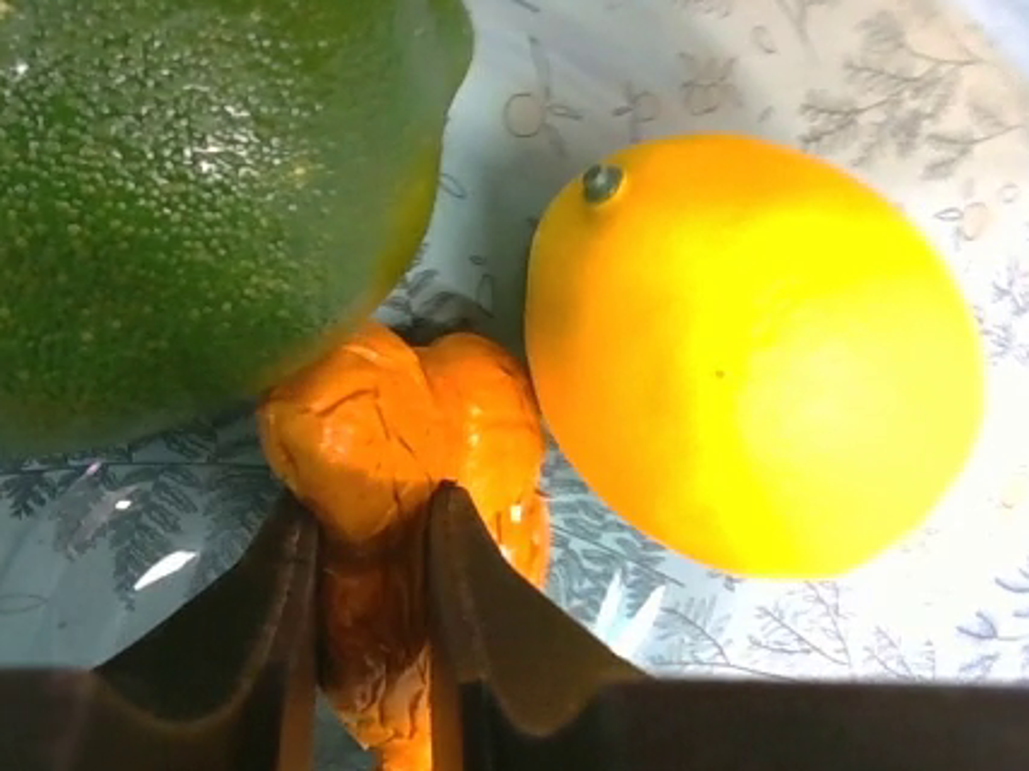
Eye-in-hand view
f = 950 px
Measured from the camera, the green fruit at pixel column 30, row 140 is 7.9 cm away.
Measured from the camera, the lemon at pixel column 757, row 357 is 13.1 cm away.
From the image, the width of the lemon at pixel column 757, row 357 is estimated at 7.6 cm.
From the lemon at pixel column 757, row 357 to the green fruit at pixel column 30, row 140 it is 9.8 cm.
